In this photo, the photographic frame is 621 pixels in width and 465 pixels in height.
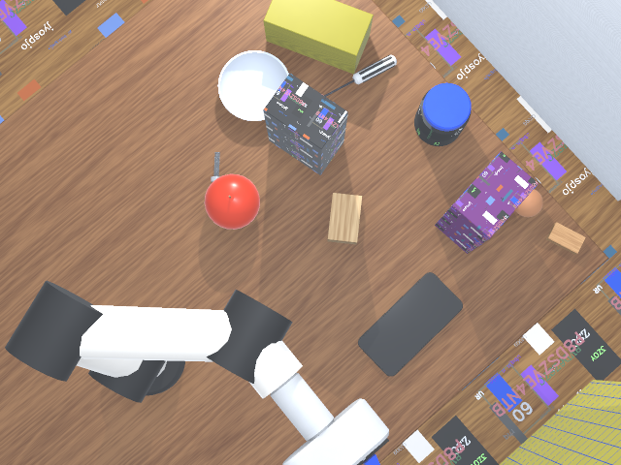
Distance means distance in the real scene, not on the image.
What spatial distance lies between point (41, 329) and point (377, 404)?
52.4cm

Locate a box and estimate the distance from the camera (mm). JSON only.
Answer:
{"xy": [319, 30], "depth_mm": 1314}

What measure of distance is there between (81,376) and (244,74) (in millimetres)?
505

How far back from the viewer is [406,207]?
1.367 m

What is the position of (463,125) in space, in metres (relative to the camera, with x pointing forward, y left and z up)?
(1.298, -0.215, 0.151)

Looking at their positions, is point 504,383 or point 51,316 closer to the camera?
point 51,316

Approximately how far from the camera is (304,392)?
3.565ft

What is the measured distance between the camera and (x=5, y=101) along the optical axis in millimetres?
2120

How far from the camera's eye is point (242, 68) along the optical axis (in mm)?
1386

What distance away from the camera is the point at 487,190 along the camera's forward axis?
3.902ft

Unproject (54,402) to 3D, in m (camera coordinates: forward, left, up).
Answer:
(1.330, 0.368, -0.245)

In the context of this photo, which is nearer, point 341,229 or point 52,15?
point 341,229

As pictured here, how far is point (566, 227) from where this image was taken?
1.348 m

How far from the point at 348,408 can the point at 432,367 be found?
26.6 centimetres

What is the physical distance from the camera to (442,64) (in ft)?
6.985

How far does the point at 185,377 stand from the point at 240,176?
30.0cm

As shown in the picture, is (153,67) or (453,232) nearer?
(453,232)

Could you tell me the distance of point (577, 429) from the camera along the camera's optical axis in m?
1.786
